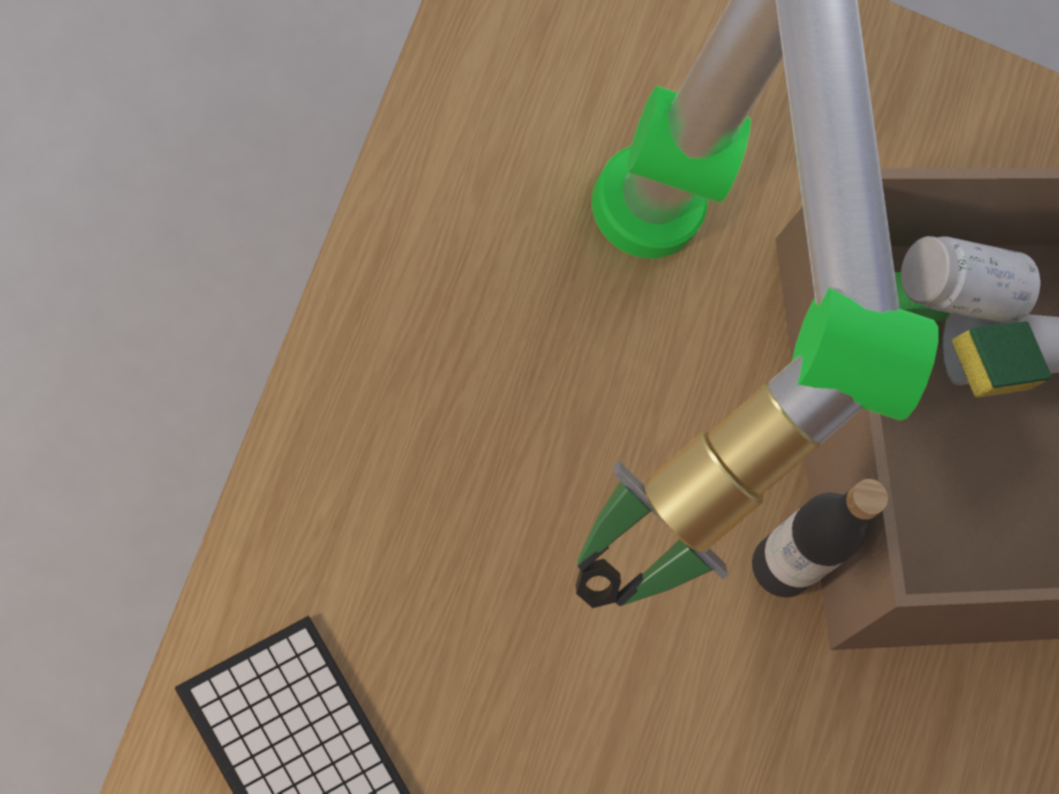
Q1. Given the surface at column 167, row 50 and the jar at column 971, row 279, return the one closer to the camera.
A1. The jar at column 971, row 279.

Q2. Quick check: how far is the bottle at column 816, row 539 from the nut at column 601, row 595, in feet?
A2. ~0.8 feet.

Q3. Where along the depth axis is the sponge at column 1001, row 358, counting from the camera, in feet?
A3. ~7.4 feet.

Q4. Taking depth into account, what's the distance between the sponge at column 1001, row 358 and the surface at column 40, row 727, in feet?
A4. ~3.7 feet.

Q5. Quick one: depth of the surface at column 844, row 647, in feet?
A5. ~7.4 feet.

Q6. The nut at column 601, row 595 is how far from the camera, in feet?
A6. ~6.5 feet.

